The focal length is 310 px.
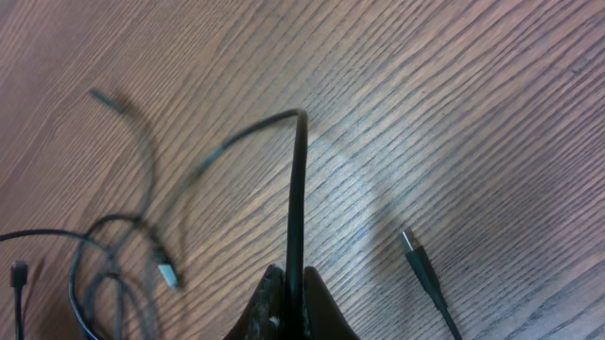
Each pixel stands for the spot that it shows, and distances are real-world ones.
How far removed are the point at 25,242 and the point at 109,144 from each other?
6.02 inches

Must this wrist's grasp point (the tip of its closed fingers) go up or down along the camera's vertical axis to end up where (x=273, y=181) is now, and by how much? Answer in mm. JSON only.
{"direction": "up", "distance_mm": 25}

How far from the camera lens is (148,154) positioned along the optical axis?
27.6cm

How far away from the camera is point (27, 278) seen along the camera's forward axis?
318 millimetres

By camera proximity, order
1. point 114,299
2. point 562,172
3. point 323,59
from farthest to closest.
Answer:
point 114,299, point 323,59, point 562,172

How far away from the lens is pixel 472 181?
0.191 metres

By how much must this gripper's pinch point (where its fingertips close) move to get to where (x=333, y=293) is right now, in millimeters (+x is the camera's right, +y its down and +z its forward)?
(24, 53, 120)

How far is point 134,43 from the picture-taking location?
290 mm

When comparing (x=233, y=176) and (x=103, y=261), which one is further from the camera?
(x=103, y=261)

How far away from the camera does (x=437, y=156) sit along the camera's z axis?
0.650ft

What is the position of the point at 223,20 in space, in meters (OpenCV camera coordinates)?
(-0.064, -0.126, 0.258)

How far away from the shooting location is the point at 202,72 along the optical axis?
26.2cm

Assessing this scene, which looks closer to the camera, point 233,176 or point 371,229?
point 371,229

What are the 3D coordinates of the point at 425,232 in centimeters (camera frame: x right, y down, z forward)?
(8.1, 4.2, 19.8)

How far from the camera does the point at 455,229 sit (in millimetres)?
192

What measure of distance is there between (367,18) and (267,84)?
8.7 cm

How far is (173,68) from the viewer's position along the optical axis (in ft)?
0.894

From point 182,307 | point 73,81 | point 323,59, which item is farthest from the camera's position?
point 73,81

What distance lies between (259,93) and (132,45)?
0.148 m

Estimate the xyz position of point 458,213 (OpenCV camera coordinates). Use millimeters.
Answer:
(100, 29, 192)

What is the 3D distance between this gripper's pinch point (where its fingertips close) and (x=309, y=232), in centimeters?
12.8

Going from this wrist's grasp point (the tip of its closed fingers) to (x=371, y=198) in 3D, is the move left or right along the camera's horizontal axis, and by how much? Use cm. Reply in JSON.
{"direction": "right", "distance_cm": 5.0}

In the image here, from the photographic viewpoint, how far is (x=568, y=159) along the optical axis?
0.575 ft

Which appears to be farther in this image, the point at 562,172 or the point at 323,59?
the point at 323,59

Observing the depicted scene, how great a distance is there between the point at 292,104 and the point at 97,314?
26.6 centimetres

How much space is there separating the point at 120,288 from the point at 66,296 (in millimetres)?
71

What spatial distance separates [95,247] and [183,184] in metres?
0.119
